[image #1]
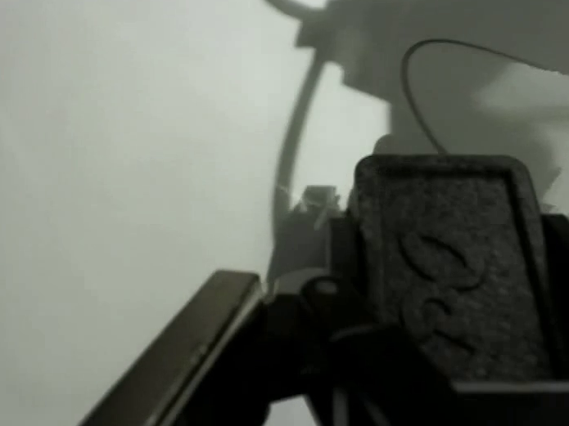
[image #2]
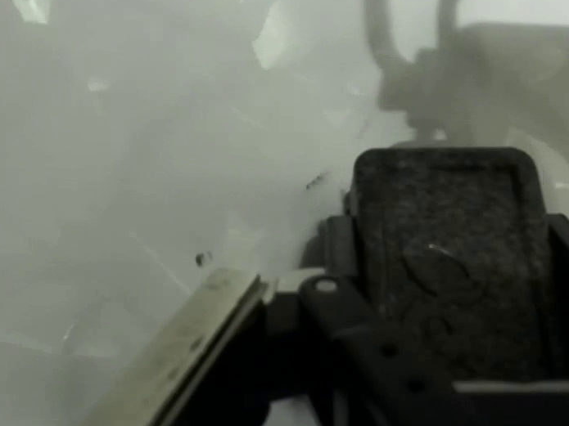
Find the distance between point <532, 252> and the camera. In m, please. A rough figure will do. 0.14 metres
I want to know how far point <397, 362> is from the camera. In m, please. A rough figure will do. 0.09 metres
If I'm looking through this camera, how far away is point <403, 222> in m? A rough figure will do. 0.15 metres
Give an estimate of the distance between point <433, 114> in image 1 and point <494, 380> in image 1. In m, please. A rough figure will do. 0.12 metres
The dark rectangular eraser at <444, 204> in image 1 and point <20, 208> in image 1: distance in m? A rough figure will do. 0.14 metres
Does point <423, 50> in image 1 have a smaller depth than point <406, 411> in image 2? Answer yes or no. no
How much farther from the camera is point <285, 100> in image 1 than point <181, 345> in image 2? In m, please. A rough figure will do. 0.13 metres
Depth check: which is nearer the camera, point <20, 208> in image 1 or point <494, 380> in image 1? point <494, 380> in image 1
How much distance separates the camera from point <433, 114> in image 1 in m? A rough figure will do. 0.22 metres
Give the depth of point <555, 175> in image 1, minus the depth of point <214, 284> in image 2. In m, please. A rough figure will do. 0.08 metres
